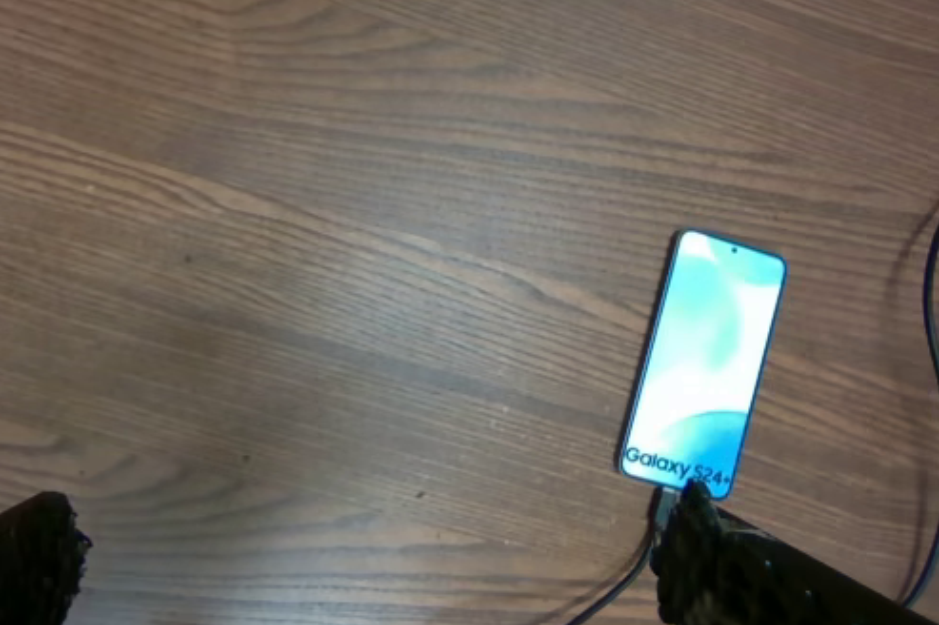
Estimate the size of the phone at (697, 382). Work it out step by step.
Real size ≈ 15.6 cm
Edges: (671, 486), (734, 242)
Size in the image = √((734 - 671)² + (486 - 242)²) = 252 px
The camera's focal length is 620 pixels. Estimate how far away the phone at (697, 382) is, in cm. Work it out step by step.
Depth = focal length · real size / size in the image = 620 · 15.6 / 252 = 38.4 cm
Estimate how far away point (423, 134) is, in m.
0.371
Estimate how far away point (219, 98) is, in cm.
35.8
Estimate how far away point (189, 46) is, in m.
0.356
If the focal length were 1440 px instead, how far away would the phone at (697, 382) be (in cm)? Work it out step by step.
Depth = focal length · real size / size in the image = 1440 · 15.6 / 252 = 89.1 cm
